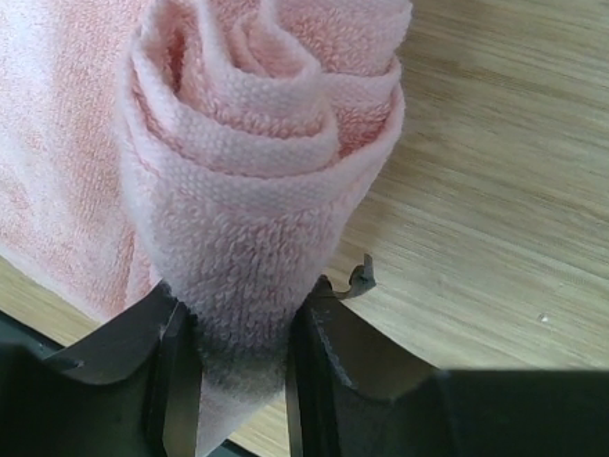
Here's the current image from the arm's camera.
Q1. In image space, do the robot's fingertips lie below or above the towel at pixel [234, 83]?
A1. below

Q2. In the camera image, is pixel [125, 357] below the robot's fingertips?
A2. yes

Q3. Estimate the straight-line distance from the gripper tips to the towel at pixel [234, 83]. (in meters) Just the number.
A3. 0.06

